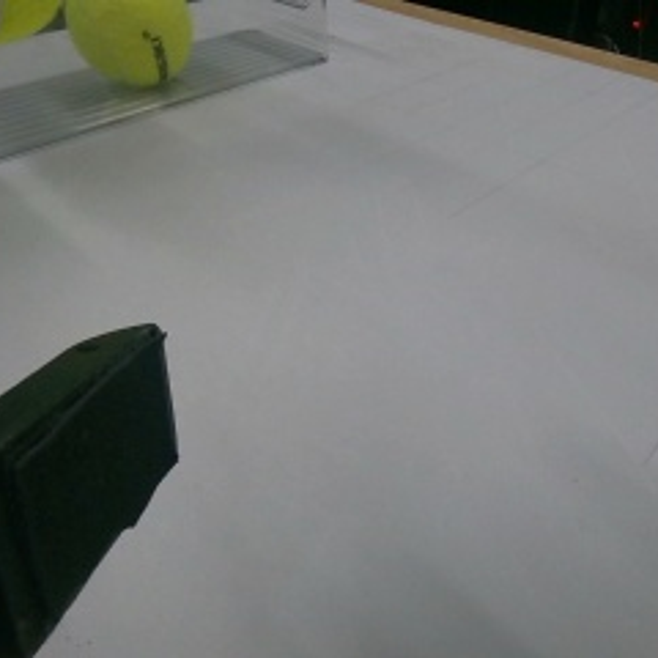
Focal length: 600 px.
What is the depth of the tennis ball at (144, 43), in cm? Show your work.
Real size ~ 5.9 cm
Opposite edges: (75, 43), (190, 43)
Size in pixels = 190 - 75 = 115 px
Distance from the camera = focal length * real size / size in pixels = 600 * 5.9 / 115 = 30.8 cm
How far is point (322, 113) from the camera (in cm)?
33.2
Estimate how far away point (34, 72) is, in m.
0.29
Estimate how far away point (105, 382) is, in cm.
7.3
